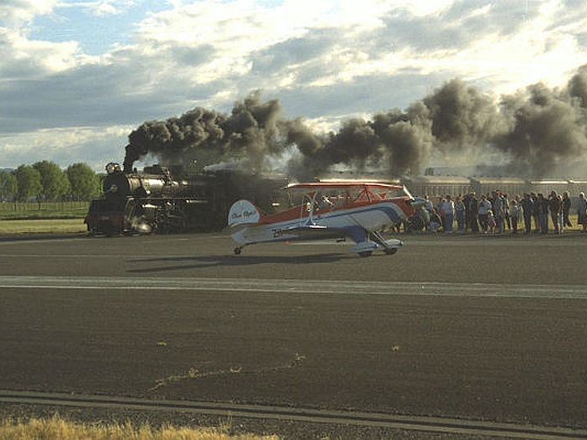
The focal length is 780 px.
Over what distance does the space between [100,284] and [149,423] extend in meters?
10.4

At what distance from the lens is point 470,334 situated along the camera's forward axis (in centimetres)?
980

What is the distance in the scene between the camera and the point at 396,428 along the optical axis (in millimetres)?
6093

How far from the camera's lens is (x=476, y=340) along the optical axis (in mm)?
9406

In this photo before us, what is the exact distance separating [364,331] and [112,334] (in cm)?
337

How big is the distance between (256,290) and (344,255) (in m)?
8.76

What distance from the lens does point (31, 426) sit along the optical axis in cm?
608

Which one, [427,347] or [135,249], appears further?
[135,249]

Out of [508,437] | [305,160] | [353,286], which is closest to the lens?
[508,437]

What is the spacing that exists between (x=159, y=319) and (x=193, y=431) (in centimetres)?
577

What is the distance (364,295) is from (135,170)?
2772cm

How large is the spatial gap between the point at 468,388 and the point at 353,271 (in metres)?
11.1

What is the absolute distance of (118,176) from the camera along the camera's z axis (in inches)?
1499

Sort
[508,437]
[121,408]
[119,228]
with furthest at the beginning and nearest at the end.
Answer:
1. [119,228]
2. [121,408]
3. [508,437]

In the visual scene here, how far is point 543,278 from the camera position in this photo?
16.1 meters

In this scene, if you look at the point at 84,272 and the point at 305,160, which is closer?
the point at 84,272

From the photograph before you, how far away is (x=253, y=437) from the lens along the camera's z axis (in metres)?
5.76

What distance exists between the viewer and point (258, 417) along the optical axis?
6.50 m

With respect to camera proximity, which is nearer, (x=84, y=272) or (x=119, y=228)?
(x=84, y=272)

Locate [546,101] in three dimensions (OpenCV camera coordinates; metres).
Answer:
(18.14, -8.48, 56.07)

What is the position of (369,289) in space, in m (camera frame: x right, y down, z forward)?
(1.43, 1.30, 14.61)

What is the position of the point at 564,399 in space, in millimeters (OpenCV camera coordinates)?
(2347, 1554, 6768)

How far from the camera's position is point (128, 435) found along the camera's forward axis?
229 inches
